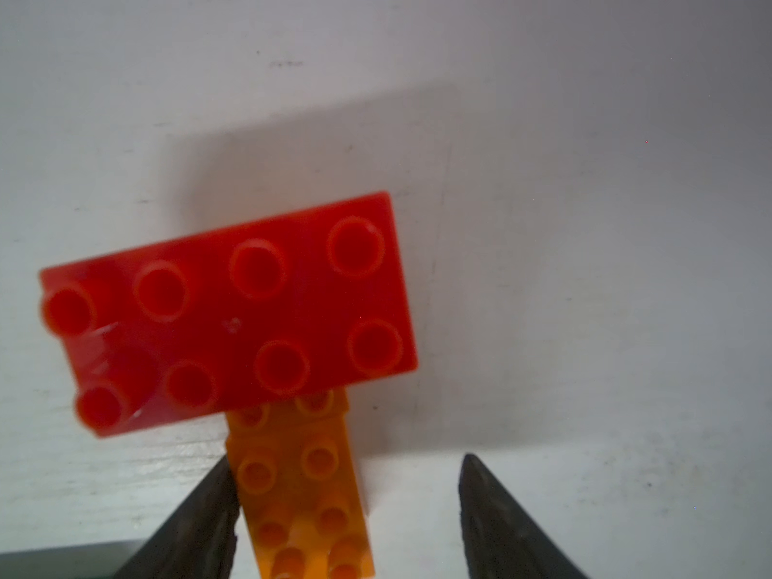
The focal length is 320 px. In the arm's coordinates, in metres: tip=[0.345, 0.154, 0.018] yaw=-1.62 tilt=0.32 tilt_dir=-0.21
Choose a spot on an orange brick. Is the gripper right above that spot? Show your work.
Orange brick: pixel (304, 481)
Spot straight below the gripper: (345, 472)
Error right in the image: about -0.011 m
Error up in the image: about 0.006 m (measured in the arm's xy plane; from this camera angle, the point appears below the landing spot)
Image right, in the arm's axes = (cos(yaw), sin(yaw)) = (cos(-1.62), sin(-1.62)) = (-0.049, -0.999)
Image up, in the arm's axes = (-sin(yaw), cos(yaw)) = (0.999, -0.049)
Move = error right * image right + error up * image up = -0.011 * (-0.049, -0.999) + 0.006 * (0.999, -0.049) = (0.007, 0.011) m
New position = tip + move = (0.345, 0.154) + (0.007, 0.011) = (0.352, 0.165) m
Distance to move = sqrt(0.007^2 + 0.011^2) = 0.013 m
Lined up (within 0.02 m)? 0.013 < 0.02, so yes
